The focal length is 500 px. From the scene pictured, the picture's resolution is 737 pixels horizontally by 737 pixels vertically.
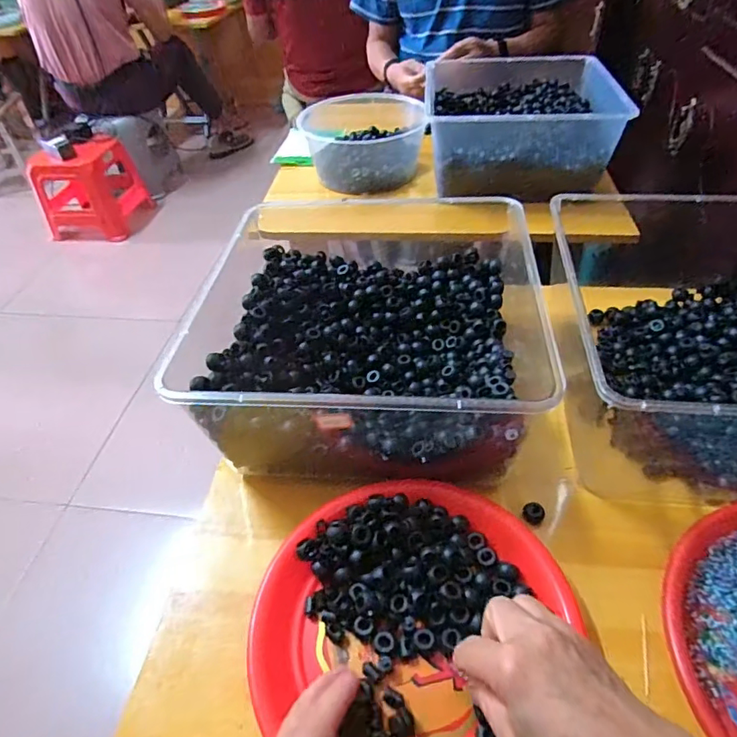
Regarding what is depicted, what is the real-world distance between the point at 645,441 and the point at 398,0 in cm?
121.4

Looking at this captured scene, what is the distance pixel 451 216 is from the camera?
0.816 m

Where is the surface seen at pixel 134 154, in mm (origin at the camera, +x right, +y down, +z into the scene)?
(-922, -843, 1980)

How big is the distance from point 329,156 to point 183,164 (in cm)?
171.9

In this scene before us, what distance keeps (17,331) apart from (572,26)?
1.814 metres

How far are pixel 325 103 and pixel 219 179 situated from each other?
4.520ft

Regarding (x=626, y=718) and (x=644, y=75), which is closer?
(x=626, y=718)

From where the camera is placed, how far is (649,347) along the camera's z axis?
54.4cm

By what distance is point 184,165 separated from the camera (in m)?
2.297

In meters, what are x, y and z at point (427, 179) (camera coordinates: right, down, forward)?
(0.103, -0.333, 0.884)

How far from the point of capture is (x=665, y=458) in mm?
461

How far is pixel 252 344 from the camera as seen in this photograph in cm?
49.4

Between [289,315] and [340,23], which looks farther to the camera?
[340,23]

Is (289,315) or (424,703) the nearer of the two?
(424,703)

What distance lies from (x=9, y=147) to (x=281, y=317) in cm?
244.1

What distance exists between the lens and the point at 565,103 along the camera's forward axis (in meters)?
0.845

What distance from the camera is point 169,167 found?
2.157m

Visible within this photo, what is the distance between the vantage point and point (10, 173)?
7.634 feet

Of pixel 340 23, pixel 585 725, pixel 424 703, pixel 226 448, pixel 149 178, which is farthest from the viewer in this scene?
pixel 149 178

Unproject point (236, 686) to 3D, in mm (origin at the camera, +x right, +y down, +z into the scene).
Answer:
(-96, 231, 366)

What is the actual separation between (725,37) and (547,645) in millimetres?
868

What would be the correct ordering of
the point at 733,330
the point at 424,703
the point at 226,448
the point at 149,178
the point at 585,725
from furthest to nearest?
1. the point at 149,178
2. the point at 733,330
3. the point at 226,448
4. the point at 424,703
5. the point at 585,725

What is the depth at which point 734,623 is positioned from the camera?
36.1 cm
